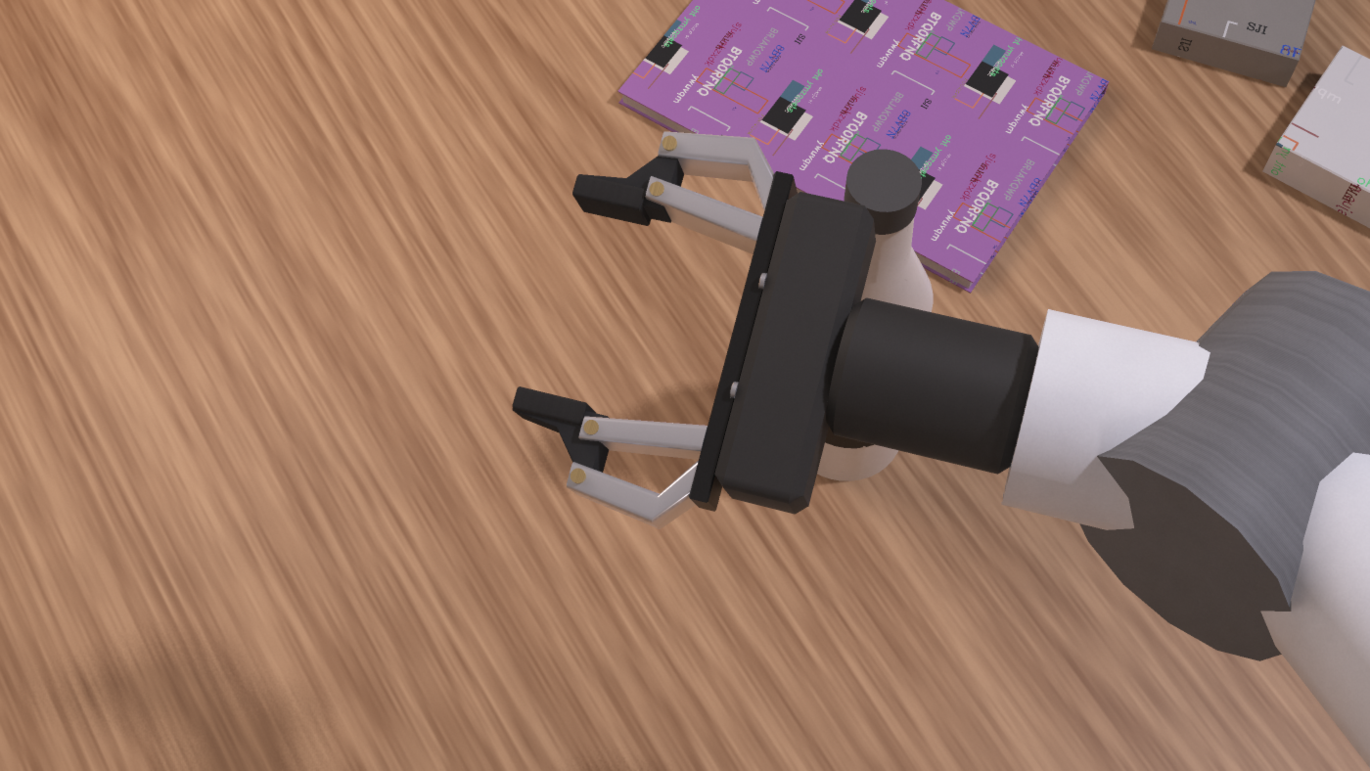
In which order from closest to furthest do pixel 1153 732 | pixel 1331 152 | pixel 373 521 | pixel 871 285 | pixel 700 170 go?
pixel 700 170 → pixel 871 285 → pixel 1153 732 → pixel 373 521 → pixel 1331 152

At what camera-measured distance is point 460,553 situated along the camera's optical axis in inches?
34.71

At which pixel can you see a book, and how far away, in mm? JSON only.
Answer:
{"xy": [878, 94], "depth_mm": 990}

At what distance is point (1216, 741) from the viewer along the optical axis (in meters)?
0.834

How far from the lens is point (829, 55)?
39.48 inches

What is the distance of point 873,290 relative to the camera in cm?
74.7

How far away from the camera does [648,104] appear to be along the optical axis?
0.989 m

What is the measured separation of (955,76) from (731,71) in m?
0.127

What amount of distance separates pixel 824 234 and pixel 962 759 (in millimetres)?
391

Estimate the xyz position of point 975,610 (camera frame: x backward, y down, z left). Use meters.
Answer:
(-0.865, 0.110, -0.142)

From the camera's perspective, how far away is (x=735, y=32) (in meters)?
1.011

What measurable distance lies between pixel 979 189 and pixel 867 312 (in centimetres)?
46.7

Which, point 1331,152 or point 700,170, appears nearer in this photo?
point 700,170

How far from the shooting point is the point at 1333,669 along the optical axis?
0.455 metres

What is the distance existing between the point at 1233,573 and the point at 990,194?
0.508 m

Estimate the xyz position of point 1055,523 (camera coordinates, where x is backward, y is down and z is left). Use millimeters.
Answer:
(-884, 70, -186)

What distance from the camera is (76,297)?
0.951 meters

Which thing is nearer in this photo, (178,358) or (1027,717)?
(1027,717)
